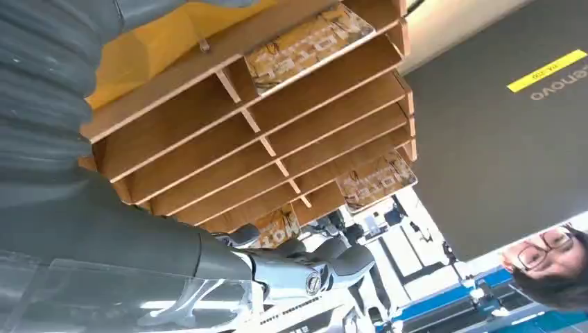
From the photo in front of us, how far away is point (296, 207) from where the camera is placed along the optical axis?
0.862 ft

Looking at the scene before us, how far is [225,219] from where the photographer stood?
25.5cm

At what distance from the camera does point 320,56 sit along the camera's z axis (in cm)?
12.2

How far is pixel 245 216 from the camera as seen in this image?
0.251 m

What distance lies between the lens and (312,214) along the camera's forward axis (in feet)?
0.859

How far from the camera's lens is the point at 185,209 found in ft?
0.763

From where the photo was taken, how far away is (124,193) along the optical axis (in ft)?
0.633
